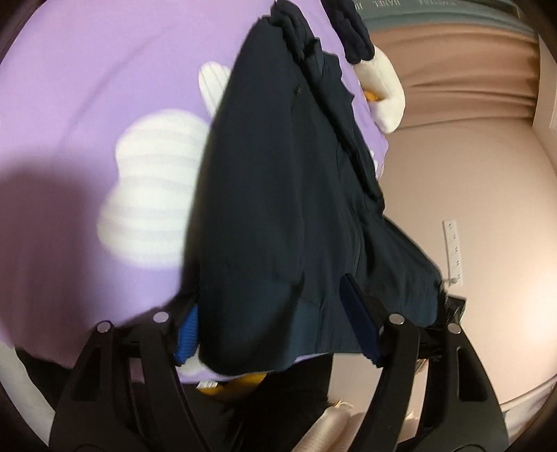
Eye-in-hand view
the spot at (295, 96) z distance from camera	215 mm
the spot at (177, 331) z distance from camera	66 mm
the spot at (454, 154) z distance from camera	1197 mm
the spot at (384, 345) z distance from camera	64 mm
